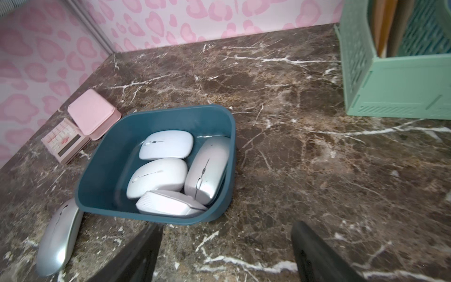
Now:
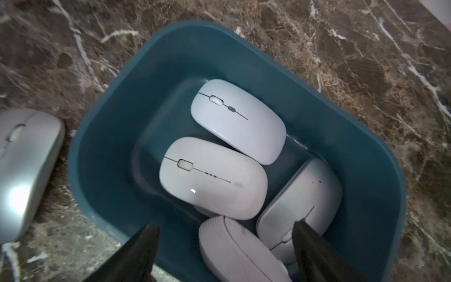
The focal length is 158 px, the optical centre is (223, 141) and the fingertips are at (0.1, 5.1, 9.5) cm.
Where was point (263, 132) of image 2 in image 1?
[173, 142]
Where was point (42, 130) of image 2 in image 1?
[73, 204]
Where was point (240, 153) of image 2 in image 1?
[163, 158]
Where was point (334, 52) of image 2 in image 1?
[213, 85]
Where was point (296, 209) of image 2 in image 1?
[200, 166]
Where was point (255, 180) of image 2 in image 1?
[172, 165]
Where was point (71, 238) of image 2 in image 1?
[90, 257]
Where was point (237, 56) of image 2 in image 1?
[151, 118]
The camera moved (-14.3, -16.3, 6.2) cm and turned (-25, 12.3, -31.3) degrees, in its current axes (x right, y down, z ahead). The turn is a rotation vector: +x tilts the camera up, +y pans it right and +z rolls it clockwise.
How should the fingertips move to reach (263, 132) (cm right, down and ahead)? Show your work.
Match in image 1: (173, 142)
Lens distortion: small
Corrected for the turn = (173, 142) rotated by (25, -12.3, 31.3) degrees = (153, 22)
Parallax in x = 153 - 263 = -110 px
Pixels from centre = 153 - 223 = -70 px
Depth = (focal length * move right - pixels from centre * move ahead) / parallax = (158 * (-14.3) - (-70) * 6.2) / (-110) = (-2259.4 - (-434)) / (-110) = -1825.4 / (-110) = 16.6 cm
Right of the camera = (x - centre x) * depth / focal length = (263 - 223) * 16.6 / 158 = 4.2 cm
Down from the camera = (y - centre y) * depth / focal length = (132 - 141) * 16.6 / 158 = -0.9 cm
Offset = (right, down, depth) - fingertips = (4.2, -0.9, 16.6) - (0.1, 5.1, 9.5) = (4.1, -6.0, 7.1) cm
Between the fingers? no
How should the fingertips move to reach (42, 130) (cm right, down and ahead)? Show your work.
Match in image 1: (73, 204)
Lens distortion: small, but non-square pixels can throw off triangulation
Estimated depth ~ 14.4 cm
Right of the camera = (x - centre x) * depth / focal length = (42 - 223) * 14.4 / 158 = -16.5 cm
Down from the camera = (y - centre y) * depth / focal length = (130 - 141) * 14.4 / 158 = -1.0 cm
Offset = (right, down, depth) - fingertips = (-16.5, -1.0, 14.4) - (0.1, 5.1, 9.5) = (-16.6, -6.1, 4.9) cm
Between the fingers? no
